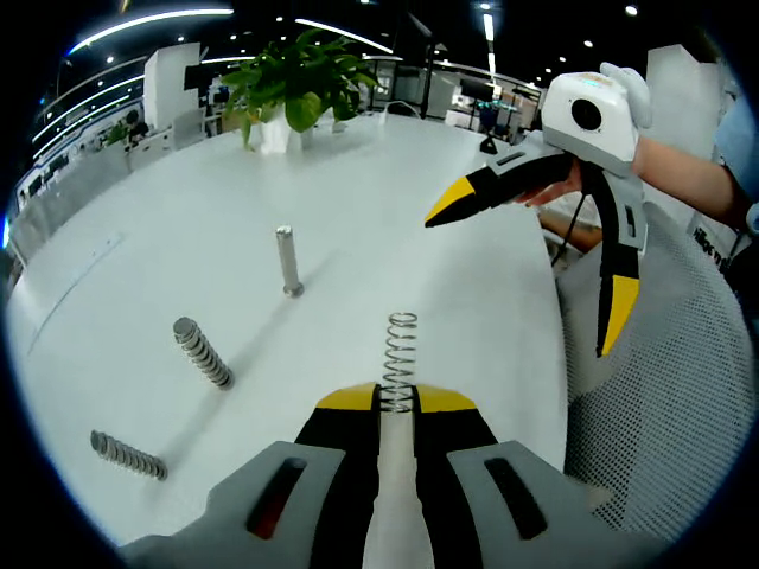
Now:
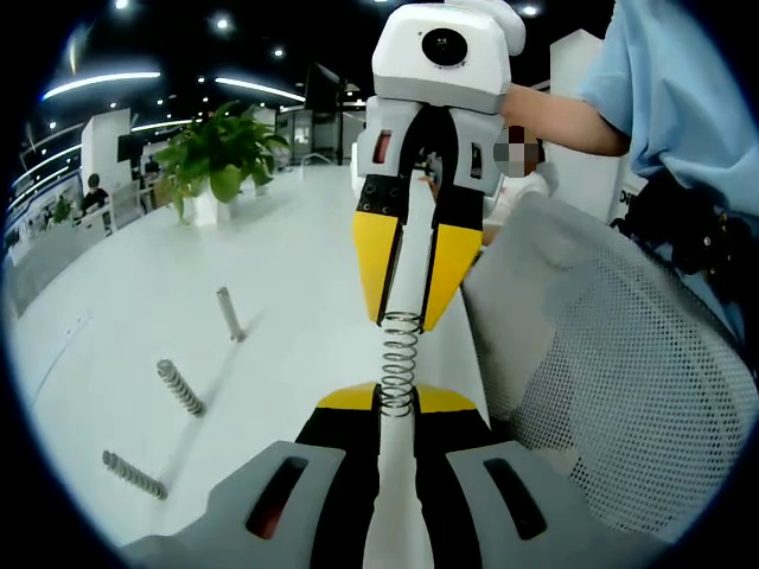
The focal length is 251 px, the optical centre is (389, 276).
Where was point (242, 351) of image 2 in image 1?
[295, 309]
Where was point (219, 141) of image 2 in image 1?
[300, 67]
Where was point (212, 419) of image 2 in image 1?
[241, 392]
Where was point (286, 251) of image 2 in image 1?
[365, 195]
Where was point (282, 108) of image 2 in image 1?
[365, 55]
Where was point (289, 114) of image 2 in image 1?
[372, 62]
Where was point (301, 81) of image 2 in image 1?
[388, 31]
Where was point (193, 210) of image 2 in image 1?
[261, 136]
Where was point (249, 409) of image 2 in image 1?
[293, 392]
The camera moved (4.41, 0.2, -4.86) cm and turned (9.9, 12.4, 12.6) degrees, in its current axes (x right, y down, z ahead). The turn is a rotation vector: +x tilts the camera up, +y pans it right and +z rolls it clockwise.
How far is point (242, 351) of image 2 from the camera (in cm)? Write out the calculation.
Same point in image 1: (295, 309)
Lens distortion: too large to triangulate
Depth by eye ≈ 20.6 cm
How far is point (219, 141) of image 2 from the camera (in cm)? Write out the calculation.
Same point in image 1: (300, 67)
Lens distortion: too large to triangulate
Depth by eye ≈ 39.3 cm
